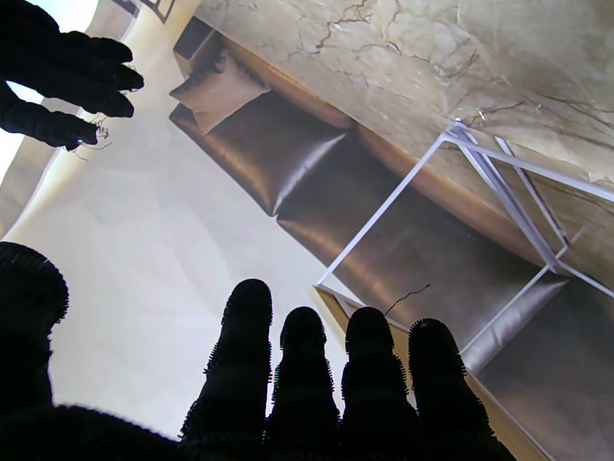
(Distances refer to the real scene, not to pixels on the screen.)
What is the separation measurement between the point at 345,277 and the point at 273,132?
0.308m

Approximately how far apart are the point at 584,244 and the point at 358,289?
0.927 feet

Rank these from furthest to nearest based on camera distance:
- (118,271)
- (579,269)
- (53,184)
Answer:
1. (53,184)
2. (118,271)
3. (579,269)

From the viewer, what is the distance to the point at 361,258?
535 mm

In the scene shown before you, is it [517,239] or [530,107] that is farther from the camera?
[517,239]

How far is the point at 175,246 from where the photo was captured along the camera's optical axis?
0.687 meters

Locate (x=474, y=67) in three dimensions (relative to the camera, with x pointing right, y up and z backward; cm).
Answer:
(9.4, 9.1, -19.7)

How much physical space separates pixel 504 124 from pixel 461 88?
0.118 ft

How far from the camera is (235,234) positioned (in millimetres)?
637

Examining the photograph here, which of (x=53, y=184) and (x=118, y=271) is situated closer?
(x=118, y=271)

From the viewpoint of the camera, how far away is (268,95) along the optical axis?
0.688 meters

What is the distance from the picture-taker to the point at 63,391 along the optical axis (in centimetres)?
71.2

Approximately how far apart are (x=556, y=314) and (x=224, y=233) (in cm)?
52.2

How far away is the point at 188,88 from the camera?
0.782 meters

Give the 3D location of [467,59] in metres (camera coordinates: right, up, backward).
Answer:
(0.089, 0.095, -0.195)

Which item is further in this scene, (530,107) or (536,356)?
(536,356)

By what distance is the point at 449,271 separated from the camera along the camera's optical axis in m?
0.483

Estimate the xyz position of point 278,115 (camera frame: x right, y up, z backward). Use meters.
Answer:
(-0.053, 0.215, -0.667)

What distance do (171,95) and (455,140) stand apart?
0.729m

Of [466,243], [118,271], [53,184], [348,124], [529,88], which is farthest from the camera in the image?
[53,184]

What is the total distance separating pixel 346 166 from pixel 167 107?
0.461 meters

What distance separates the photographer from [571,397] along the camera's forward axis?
0.398 m

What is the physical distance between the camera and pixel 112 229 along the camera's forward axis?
77.0 cm
